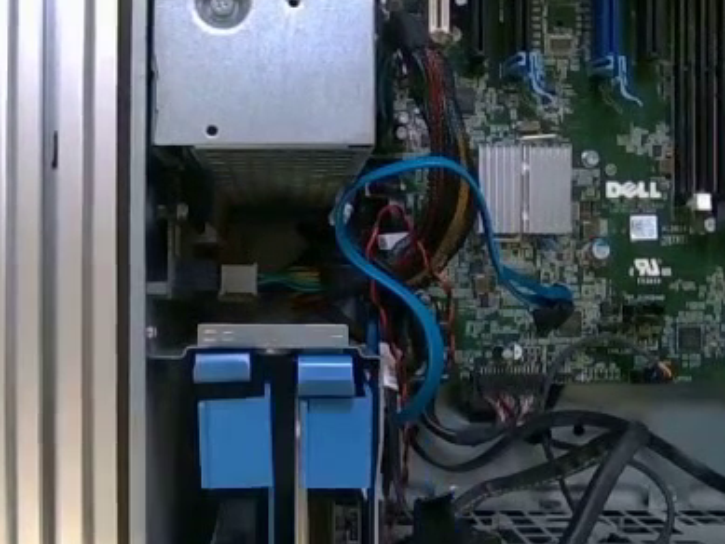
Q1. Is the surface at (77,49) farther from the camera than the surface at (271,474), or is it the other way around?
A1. the surface at (77,49)

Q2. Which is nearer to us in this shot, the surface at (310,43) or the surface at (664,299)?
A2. the surface at (310,43)

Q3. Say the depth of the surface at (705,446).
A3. 15.0 inches

